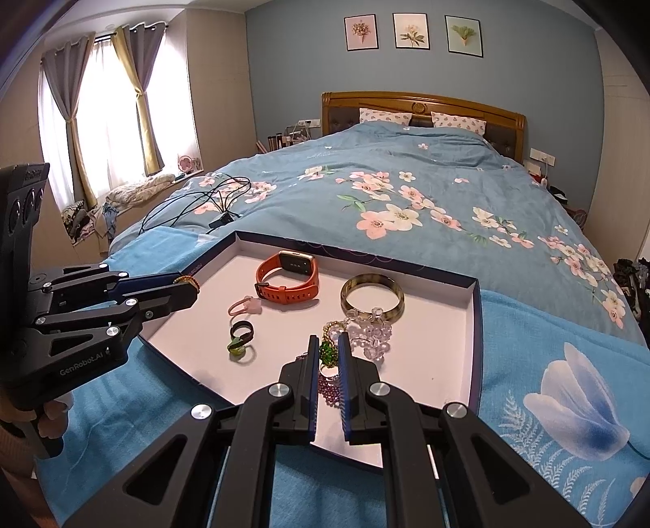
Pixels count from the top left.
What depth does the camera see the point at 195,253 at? 31.9 cm.
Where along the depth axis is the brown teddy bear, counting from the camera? Not in this picture.
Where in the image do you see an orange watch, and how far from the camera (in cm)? 291,276, 27.8 cm
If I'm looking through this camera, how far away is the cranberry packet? Cranberry packet not found.
